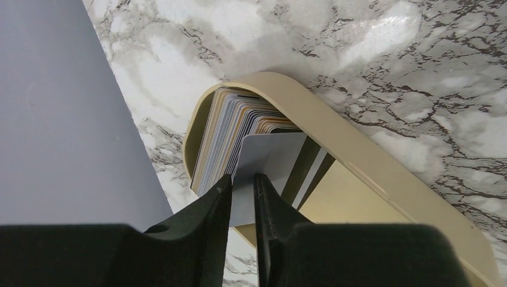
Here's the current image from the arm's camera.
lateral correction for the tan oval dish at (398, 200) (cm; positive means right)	7.0
